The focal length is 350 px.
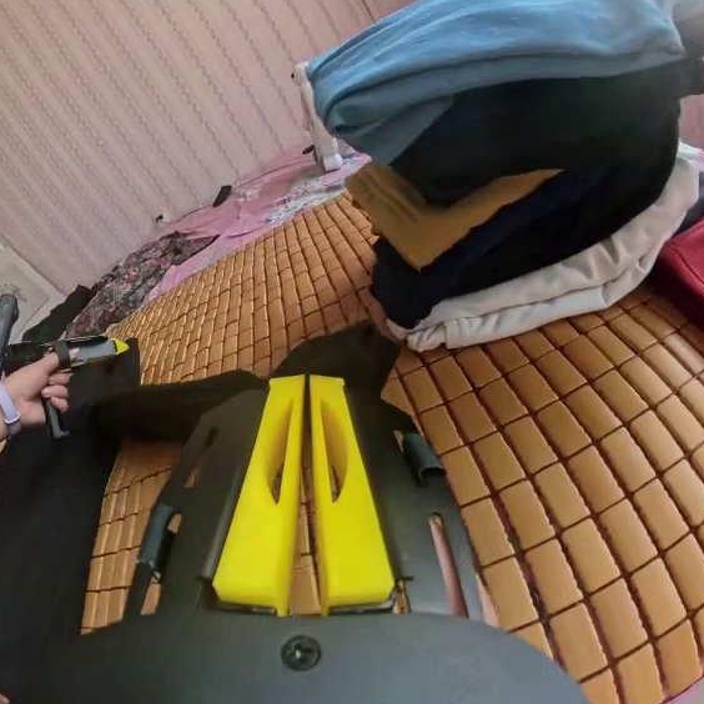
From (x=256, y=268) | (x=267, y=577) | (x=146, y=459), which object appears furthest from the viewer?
(x=256, y=268)

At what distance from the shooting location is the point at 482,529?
0.158 m

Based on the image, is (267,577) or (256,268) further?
(256,268)

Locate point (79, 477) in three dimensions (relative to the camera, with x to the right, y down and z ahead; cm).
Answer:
(-32.2, 14.6, 31.8)

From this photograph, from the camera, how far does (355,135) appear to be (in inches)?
5.17

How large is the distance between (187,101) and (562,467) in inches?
68.72

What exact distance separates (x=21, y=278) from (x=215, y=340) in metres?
1.712

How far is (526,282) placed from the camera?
0.735 feet

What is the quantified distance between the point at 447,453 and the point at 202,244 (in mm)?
844

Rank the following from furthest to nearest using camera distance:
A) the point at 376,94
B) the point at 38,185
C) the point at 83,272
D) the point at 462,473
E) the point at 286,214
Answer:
the point at 83,272
the point at 38,185
the point at 286,214
the point at 462,473
the point at 376,94

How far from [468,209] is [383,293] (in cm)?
8.2

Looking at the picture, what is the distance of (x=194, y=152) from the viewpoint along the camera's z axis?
1342mm

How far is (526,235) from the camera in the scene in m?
0.201

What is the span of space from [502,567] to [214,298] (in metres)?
0.516

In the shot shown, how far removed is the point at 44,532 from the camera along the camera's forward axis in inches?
10.94

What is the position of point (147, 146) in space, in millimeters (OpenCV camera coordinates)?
(-882, -952, 1263)

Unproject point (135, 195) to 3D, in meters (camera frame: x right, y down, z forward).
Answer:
(-0.995, -0.766, 1.370)

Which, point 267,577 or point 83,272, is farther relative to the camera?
point 83,272

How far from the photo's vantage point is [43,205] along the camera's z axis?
1.213 meters

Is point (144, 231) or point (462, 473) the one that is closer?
point (462, 473)

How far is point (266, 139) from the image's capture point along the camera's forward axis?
1.390 metres

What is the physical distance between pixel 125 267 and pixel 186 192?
0.814 meters

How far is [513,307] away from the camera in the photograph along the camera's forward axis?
0.760ft
